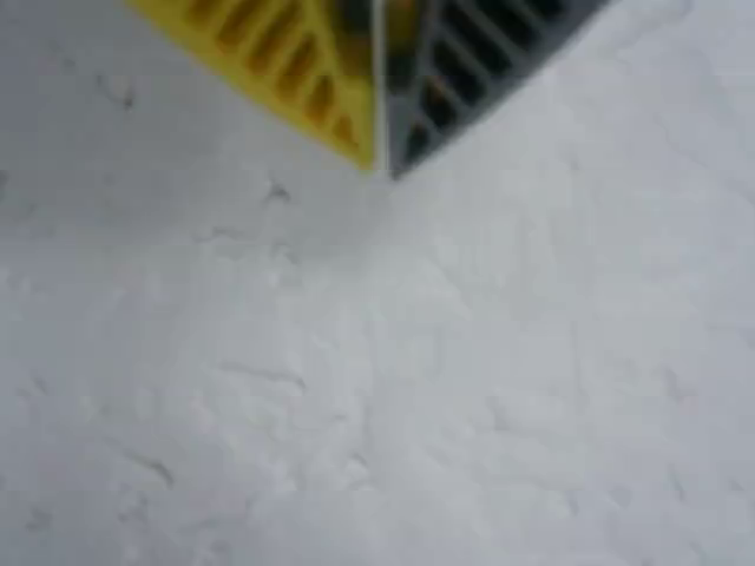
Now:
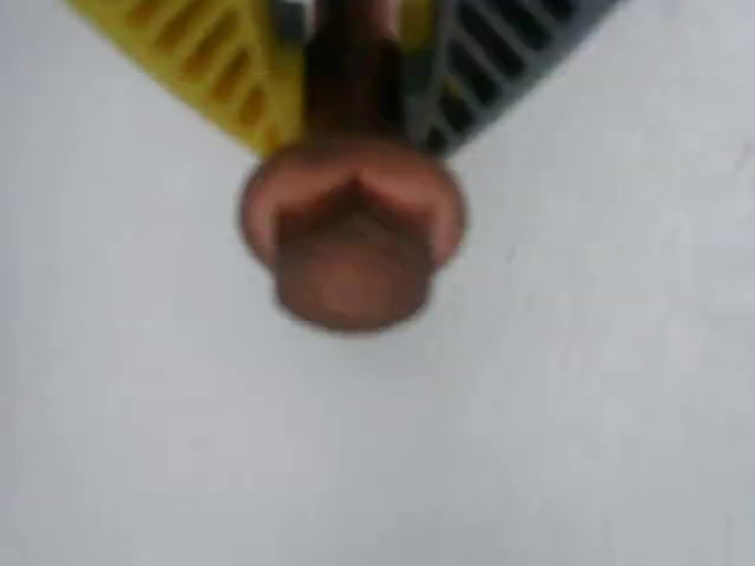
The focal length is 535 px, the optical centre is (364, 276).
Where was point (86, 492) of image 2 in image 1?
[226, 378]
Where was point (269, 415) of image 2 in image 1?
[519, 338]
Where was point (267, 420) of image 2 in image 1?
[514, 345]
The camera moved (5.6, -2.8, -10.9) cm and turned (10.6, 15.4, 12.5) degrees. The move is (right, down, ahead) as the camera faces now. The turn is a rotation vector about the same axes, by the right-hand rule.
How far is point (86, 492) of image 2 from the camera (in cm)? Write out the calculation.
Match in image 1: (226, 378)
Lens distortion: small
Without the rotation = (226, 378) rotated by (-10.6, -15.4, -12.5) degrees = (86, 555)
Parallax in y = 555 - 492 = 63 px
Pixels from centre = 555 - 276 = 279 px
Depth = (focal length * move down - pixels from centre * move ahead) / parallax = (535 * (-2.8) - 279 * (-10.9)) / 63 = (-1498 - (-3041.1)) / 63 = 1543.1 / 63 = 24.5 cm
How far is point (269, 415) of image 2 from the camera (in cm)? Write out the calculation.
Match in image 1: (519, 338)
Lens distortion: small
Without the rotation = (519, 338) rotated by (-10.6, -15.4, -12.5) degrees = (395, 417)
Parallax in x = 395 - 269 = 126 px
Pixels from centre = 395 - 364 = 31 px
Depth = (focal length * move right - pixels from centre * move ahead) / parallax = (535 * 5.6 - 31 * (-10.9)) / 126 = (2996 - (-337.9)) / 126 = 3333.9 / 126 = 26.5 cm
